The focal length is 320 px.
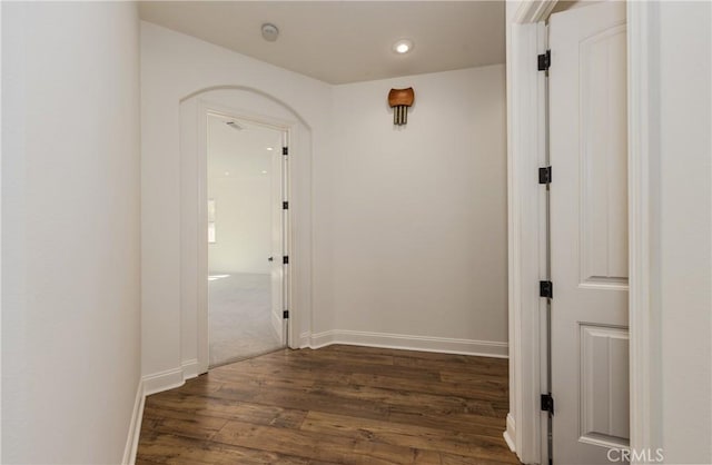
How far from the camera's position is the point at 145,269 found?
7.91 feet

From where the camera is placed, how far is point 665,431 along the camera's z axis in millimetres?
754

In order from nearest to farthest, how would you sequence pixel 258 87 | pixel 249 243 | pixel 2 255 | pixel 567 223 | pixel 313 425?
pixel 2 255
pixel 567 223
pixel 313 425
pixel 258 87
pixel 249 243

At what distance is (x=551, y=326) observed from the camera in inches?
63.2

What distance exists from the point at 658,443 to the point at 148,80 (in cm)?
331

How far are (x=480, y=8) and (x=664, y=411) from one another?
2535 millimetres

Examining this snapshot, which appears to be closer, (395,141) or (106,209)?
(106,209)

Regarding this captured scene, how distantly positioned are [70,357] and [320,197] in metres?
2.69

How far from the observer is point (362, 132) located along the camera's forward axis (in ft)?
11.2

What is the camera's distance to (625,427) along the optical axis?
1451 mm

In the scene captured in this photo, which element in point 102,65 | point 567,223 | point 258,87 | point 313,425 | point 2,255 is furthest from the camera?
point 258,87

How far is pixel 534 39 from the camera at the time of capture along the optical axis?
1635 millimetres

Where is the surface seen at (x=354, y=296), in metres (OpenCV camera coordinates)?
(-0.02, 0.70, 3.45)

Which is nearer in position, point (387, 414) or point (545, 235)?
point (545, 235)

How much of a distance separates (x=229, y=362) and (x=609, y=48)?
136 inches

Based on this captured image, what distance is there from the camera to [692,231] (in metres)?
0.68

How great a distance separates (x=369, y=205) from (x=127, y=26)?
2333 mm

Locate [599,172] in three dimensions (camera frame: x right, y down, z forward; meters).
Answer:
(1.14, -0.28, 1.48)

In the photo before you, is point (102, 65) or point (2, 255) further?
point (102, 65)

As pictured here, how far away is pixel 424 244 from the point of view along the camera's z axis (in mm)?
3252

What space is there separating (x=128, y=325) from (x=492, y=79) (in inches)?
139

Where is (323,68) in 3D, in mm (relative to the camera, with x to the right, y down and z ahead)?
(-324, -1619, 3111)

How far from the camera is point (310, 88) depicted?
3.32m
